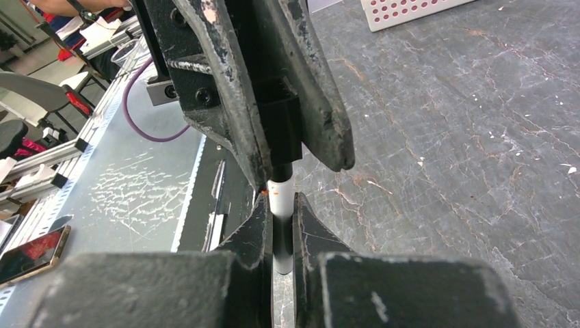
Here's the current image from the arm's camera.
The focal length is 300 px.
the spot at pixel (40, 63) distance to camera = 179.0 in
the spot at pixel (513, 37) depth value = 15.2 in
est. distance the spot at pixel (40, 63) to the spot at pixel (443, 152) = 237.8 in
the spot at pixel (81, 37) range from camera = 52.9 in
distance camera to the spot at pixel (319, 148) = 3.2 in
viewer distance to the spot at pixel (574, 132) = 11.3 in
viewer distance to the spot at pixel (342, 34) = 22.1 in
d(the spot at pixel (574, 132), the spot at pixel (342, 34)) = 15.4 in
